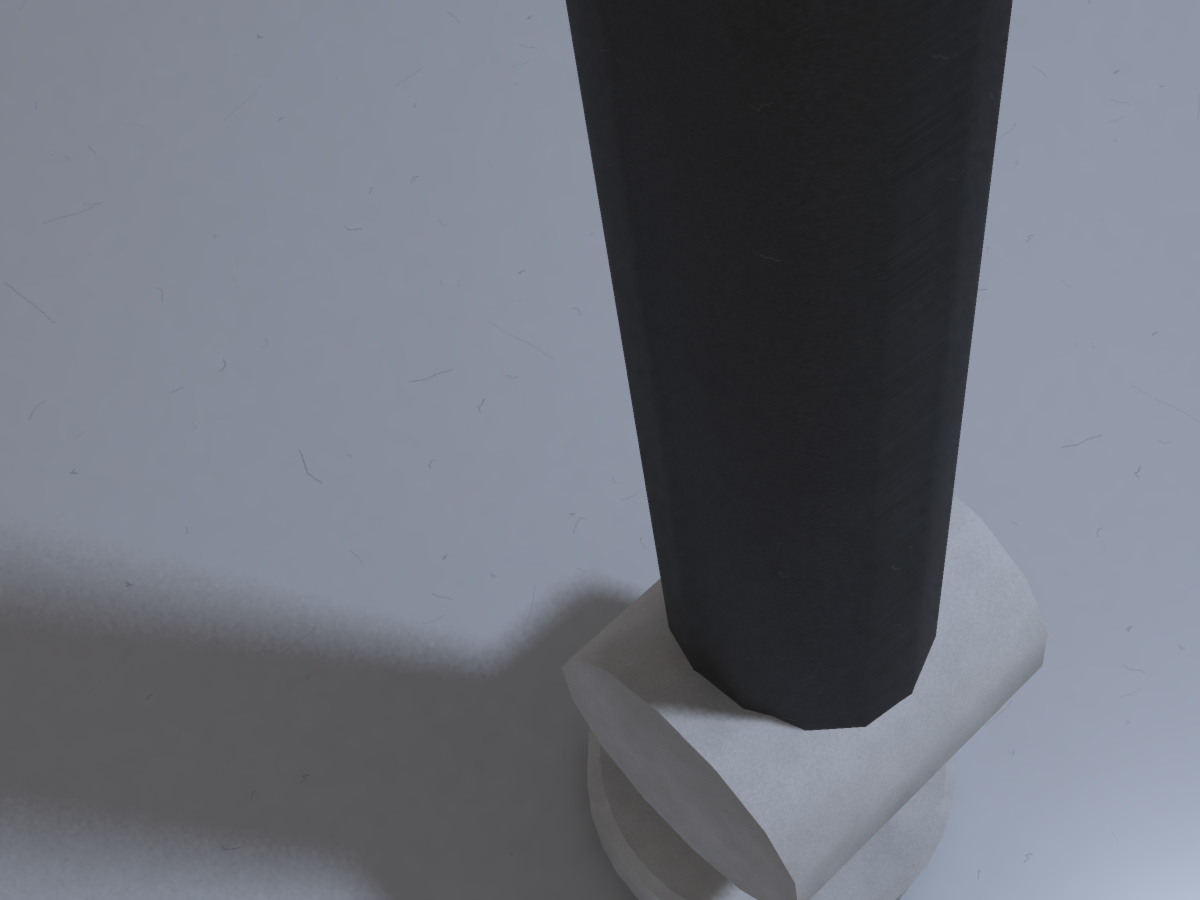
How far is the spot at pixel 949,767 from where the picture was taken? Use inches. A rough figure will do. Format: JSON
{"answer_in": 23}
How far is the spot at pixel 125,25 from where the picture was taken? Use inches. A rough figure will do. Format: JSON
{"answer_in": 30}
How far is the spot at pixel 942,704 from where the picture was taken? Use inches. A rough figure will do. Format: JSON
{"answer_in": 19}
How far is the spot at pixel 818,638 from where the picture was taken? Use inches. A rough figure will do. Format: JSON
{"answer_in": 16}
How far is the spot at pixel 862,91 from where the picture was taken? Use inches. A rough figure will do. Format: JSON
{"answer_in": 10}
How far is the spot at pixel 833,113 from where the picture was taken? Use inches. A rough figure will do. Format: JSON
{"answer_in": 10}
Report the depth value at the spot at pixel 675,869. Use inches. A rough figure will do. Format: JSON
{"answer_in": 22}
